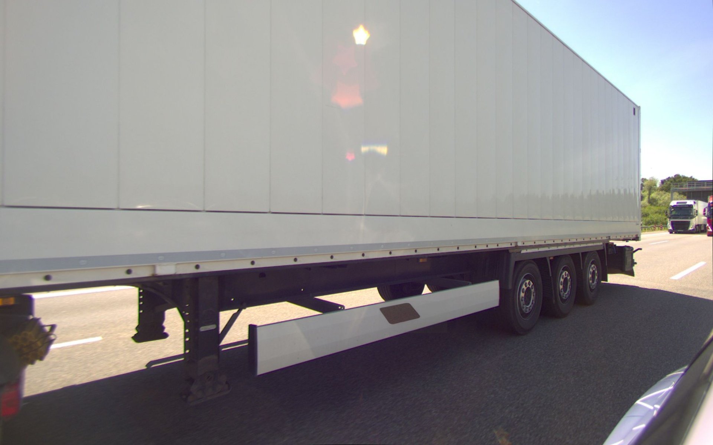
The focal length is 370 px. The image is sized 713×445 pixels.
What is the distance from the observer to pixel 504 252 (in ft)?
15.0

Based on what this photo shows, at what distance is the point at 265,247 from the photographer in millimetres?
2160

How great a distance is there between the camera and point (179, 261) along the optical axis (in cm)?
187

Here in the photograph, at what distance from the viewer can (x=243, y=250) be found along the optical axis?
2.05m

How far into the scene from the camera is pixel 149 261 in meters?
1.77

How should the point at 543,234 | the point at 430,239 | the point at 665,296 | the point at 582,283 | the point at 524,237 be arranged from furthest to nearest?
the point at 665,296, the point at 582,283, the point at 543,234, the point at 524,237, the point at 430,239

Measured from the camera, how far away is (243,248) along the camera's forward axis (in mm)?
2157

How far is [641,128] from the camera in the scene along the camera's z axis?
823cm

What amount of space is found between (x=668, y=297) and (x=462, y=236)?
604cm

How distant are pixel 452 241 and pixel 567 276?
3343mm

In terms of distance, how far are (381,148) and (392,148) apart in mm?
130

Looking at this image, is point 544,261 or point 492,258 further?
point 544,261

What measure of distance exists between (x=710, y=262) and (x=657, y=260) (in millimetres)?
1416

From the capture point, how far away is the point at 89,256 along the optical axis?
1638 millimetres

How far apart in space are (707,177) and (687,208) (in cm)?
3882

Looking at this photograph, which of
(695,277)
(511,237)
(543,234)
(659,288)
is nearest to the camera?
(511,237)

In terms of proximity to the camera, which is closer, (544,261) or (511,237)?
(511,237)

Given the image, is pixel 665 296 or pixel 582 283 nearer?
pixel 582 283

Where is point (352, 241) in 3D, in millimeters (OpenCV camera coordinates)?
(6, 163, 2614)

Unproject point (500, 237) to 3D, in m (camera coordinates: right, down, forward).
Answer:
(1.66, 0.21, 4.12)

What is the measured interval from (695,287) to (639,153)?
3.00 meters

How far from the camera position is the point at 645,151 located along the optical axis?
849 cm

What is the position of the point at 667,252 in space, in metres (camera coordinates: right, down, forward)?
(13.68, 1.43, 15.96)
